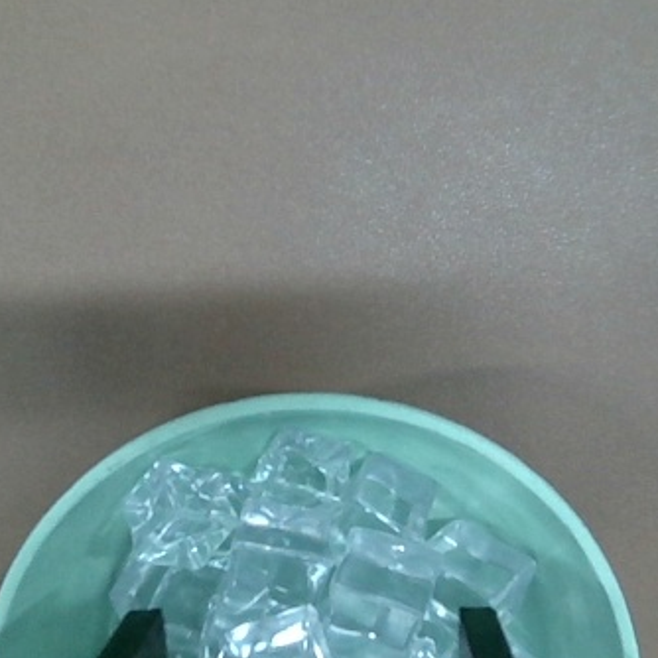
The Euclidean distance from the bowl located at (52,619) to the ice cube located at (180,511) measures 3.6 cm.
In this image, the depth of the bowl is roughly 16.9 cm.
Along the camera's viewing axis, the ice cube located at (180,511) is 17.6 cm out.
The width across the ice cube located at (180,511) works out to 2.6 cm.
